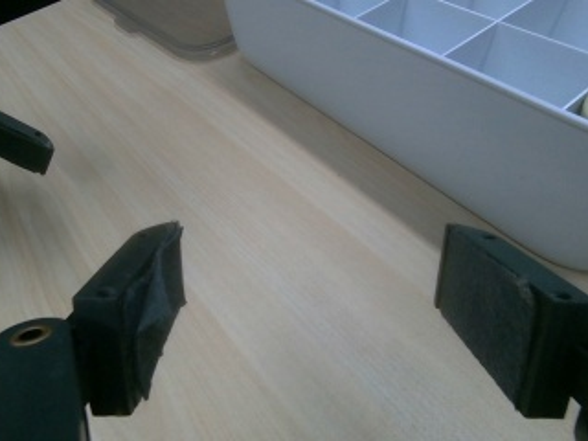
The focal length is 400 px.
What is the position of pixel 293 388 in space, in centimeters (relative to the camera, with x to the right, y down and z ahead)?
(-0.1, 7.1, 16.9)

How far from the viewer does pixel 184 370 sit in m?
0.176

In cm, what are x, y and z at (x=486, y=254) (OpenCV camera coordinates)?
(3.9, 0.7, 8.3)

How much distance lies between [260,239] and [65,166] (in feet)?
0.494

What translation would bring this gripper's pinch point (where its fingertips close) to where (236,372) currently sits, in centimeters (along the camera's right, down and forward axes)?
(-2.8, 6.0, 6.1)

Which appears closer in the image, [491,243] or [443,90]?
[491,243]

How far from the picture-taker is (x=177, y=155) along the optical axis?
0.849 feet

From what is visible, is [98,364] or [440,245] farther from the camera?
[440,245]

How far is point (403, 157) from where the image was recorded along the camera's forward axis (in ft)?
0.743

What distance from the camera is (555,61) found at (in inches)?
8.12

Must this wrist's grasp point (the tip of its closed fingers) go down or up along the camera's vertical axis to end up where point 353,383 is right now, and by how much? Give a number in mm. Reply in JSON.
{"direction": "down", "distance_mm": 62}

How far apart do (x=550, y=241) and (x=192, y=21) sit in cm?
33.6

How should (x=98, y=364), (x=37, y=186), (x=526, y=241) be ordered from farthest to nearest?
(x=37, y=186) > (x=526, y=241) > (x=98, y=364)

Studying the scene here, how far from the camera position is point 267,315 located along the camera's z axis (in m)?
0.189

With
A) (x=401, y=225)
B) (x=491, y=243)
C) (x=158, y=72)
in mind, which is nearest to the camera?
(x=491, y=243)

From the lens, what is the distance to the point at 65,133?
0.923ft

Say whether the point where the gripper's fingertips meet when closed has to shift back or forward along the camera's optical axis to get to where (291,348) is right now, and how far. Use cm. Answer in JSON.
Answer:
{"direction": "forward", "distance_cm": 6.6}

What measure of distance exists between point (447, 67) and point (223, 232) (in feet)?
0.440

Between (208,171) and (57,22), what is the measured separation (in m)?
0.285

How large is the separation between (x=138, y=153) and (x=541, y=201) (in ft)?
0.751

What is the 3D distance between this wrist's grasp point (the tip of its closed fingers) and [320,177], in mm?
130

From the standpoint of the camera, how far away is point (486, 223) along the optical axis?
21.1 cm

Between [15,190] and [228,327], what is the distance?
0.179 metres

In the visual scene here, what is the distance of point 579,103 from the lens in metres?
0.179

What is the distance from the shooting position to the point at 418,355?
0.568 feet

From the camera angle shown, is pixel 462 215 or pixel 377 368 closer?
pixel 377 368

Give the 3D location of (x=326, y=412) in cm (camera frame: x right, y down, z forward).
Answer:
(1.3, 7.8, 16.2)
